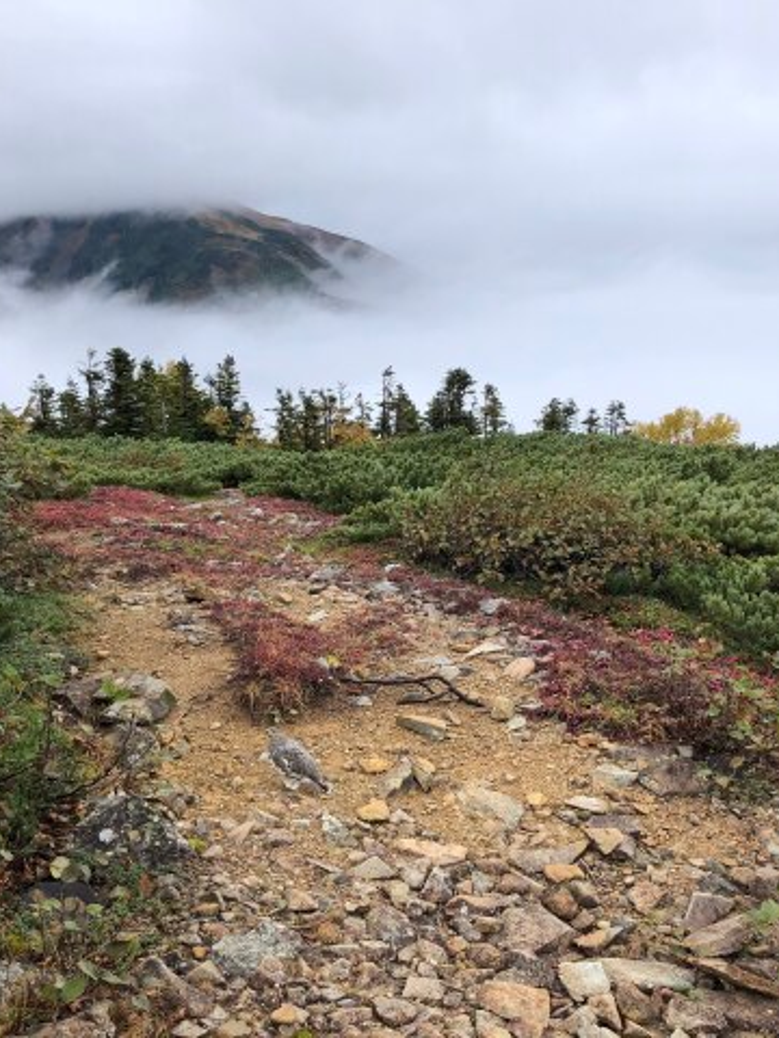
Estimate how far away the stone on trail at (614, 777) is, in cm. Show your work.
Edges: (590, 772), (636, 784)
Physical size ≈ 34.7 cm
Apparent size = √((636 - 590)² + (784 - 772)²) = 48 px
Focal length ≈ 870 px
Depth = focal length × physical size / apparent size = 870 × 34.7 / 48 = 628.9 cm
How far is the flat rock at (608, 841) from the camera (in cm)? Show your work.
Edges: (586, 835), (630, 837)
Physical size ≈ 28.1 cm
Apparent size = √((630 - 586)² + (837 - 835)²) = 44 px
Depth = focal length × physical size / apparent size = 870 × 28.1 / 44 = 555.6 cm
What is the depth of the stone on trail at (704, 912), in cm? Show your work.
Edges: (681, 925), (734, 900)
Physical size ≈ 33.2 cm
Apparent size = √((734 - 681)² + (925 - 900)²) = 59 px
Depth = focal length × physical size / apparent size = 870 × 33.2 / 59 = 489.6 cm
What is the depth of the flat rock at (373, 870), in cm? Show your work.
Edges: (350, 871), (396, 870)
Physical size ≈ 27.3 cm
Apparent size = √((396 - 350)² + (871 - 870)²) = 46 px
Depth = focal length × physical size / apparent size = 870 × 27.3 / 46 = 516.3 cm
